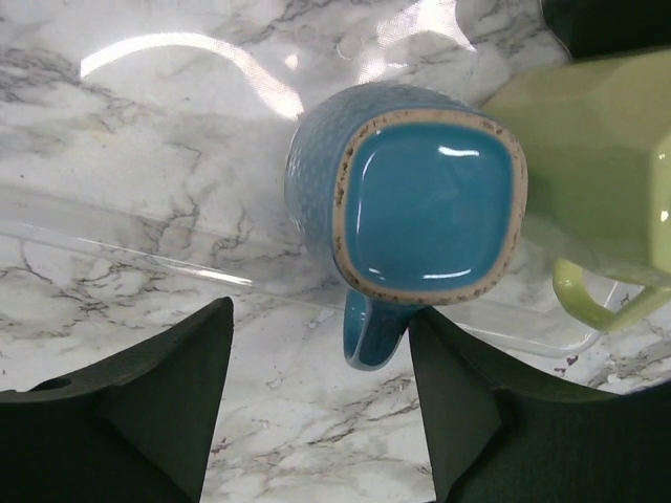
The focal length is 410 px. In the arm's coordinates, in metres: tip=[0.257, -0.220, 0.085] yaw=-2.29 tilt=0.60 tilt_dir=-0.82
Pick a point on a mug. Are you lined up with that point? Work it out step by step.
Mug: pixel (590, 121)
Where the gripper would land, going straight down: (317, 255)
Gap right in the picture ≈ 0.082 m
Gap up in the picture ≈ 0.065 m
Picture right, in the arm's axes = (cos(yaw), sin(yaw)) = (cos(-2.29), sin(-2.29)) = (-0.659, -0.752)
Picture up, in the arm's axes = (-sin(yaw), cos(yaw)) = (0.752, -0.659)
Move = gap right · picture right + gap up · picture up = 0.082 · (-0.659, -0.752) + 0.065 · (0.752, -0.659) = (-0.005, -0.104) m
Goal = tip + move = (0.257, -0.220) + (-0.005, -0.104) = (0.252, -0.324) m
Length of the move = √((-0.005)² + (-0.104)²) = 0.104 m
Lined up (within 0.02 m)? 0.104 ≥ 0.02, so no
